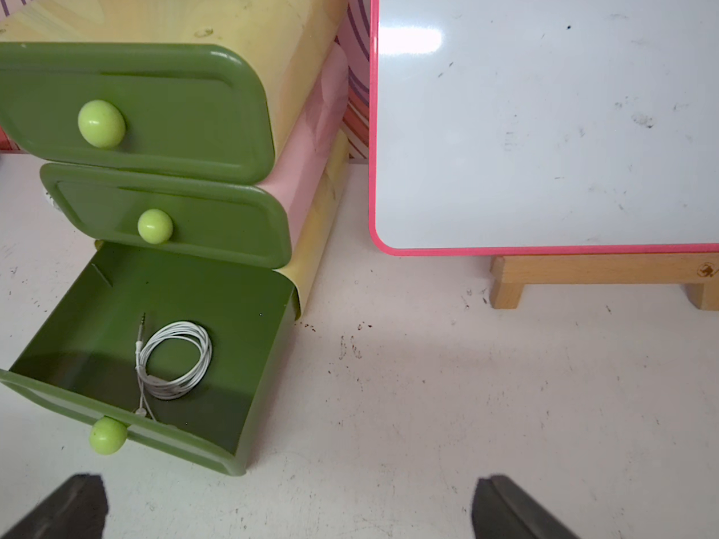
Okay, the point at (459, 438) versus the point at (111, 195): which one's closer to the camera?

the point at (111, 195)

How far from the camera would you say the point at (678, 116) is? Roughly is fine. Write numbers in words.

three hundred eight millimetres

Compare the depth of the point at (169, 486) and the point at (703, 397); which is closer to the camera?

the point at (169, 486)

checking depth order, the point at (693, 53) or the point at (152, 281) nearer the camera?

the point at (693, 53)

